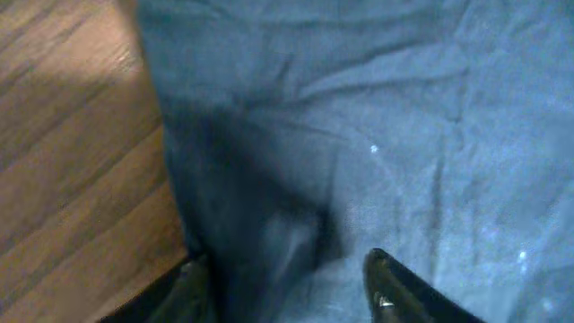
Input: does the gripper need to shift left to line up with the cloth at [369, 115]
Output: no
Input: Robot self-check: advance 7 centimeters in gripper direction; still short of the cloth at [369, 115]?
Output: no
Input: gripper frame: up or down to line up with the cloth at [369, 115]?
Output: up
